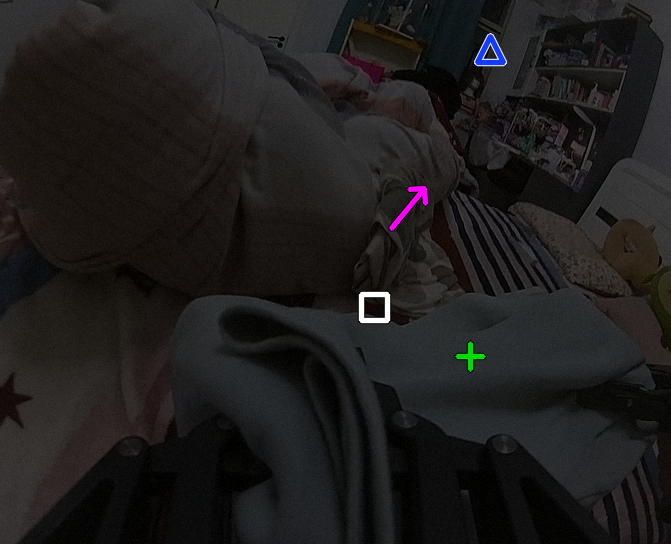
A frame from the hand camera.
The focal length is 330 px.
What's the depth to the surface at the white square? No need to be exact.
Roughly 17 in

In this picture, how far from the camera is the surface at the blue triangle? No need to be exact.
Roughly 91 in

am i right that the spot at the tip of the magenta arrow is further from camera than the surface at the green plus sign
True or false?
True

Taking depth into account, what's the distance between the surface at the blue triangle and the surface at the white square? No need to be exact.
Roughly 124 in

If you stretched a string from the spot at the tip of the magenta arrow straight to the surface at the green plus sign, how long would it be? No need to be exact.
Roughly 12 in

